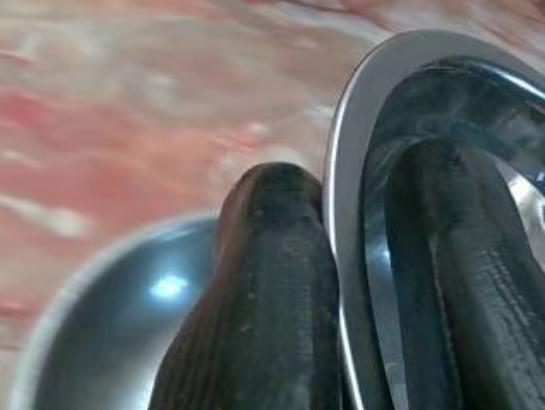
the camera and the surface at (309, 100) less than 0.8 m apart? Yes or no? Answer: yes
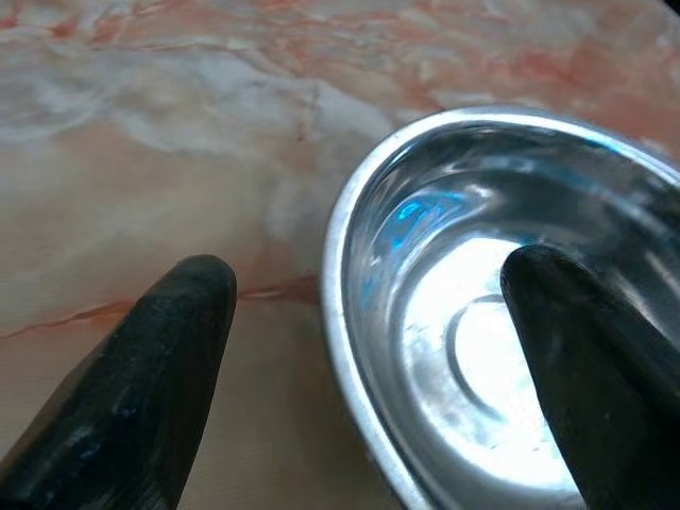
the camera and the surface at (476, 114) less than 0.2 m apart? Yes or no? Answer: yes
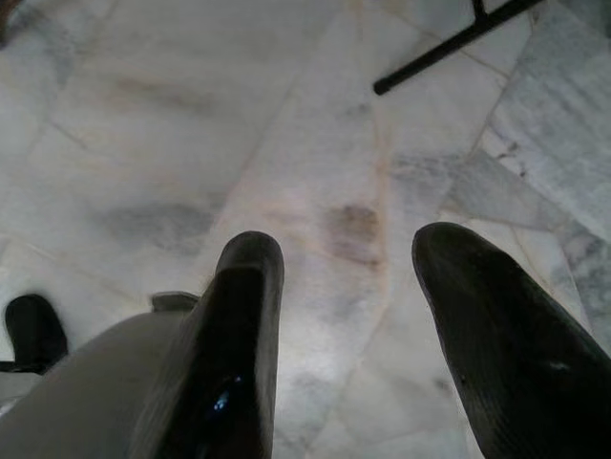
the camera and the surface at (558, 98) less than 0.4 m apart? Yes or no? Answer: no
